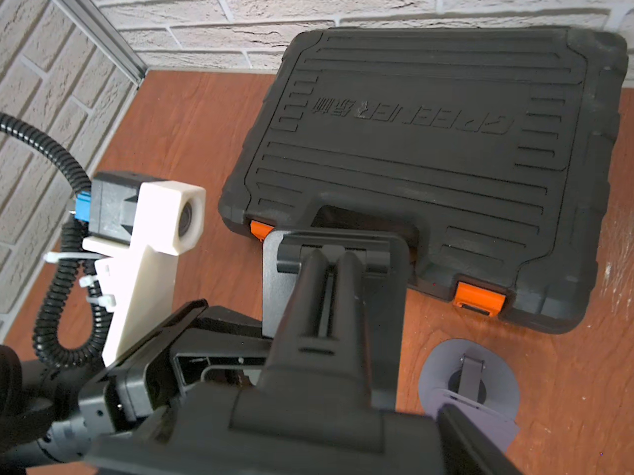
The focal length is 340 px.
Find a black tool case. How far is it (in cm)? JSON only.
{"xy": [442, 149], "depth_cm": 32.7}
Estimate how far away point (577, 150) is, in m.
0.28
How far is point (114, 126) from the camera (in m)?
0.71
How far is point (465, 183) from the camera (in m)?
0.31
